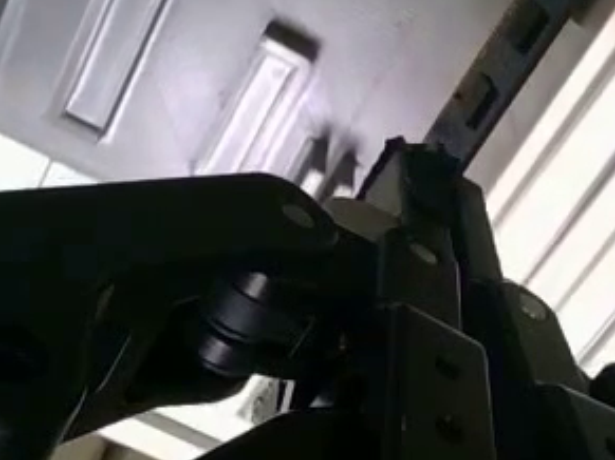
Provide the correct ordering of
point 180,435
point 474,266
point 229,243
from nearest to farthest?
point 229,243
point 474,266
point 180,435

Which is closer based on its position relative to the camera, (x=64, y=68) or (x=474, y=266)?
(x=474, y=266)

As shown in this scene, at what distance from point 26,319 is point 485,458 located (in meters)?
0.04

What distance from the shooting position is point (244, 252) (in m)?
0.10

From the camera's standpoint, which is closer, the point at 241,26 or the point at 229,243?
the point at 229,243

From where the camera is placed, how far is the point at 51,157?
28.1 centimetres

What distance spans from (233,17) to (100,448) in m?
0.18

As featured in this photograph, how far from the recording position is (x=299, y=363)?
11.3 centimetres

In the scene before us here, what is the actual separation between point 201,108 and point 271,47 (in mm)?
33

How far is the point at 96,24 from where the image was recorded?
0.835ft

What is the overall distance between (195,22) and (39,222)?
18.0 centimetres

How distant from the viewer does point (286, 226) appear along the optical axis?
108 millimetres

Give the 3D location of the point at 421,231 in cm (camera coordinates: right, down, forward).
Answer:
(1.8, 0.0, 13.1)

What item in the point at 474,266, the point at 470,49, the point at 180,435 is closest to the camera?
the point at 474,266

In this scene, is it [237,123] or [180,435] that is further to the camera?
[180,435]

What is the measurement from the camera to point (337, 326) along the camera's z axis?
0.11 meters

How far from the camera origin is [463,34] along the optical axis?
25.4 cm

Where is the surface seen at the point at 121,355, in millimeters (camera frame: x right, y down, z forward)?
(-20, 14, 96)

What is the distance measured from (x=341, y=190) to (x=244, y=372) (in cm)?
16.8

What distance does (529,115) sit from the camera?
265mm

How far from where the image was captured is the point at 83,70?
0.26 metres

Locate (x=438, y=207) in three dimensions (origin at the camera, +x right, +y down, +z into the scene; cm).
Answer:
(2.2, -0.4, 14.2)
